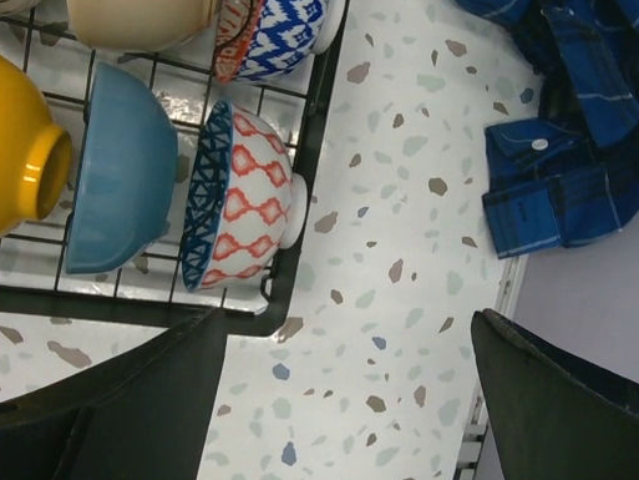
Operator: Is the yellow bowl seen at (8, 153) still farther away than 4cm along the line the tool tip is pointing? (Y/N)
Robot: Y
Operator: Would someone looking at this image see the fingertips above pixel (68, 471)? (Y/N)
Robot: Y.
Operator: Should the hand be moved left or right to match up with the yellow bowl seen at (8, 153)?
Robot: It's left for the yellow bowl seen at (8, 153).
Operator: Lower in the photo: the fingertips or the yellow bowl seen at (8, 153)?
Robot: The fingertips are lower in the photo.
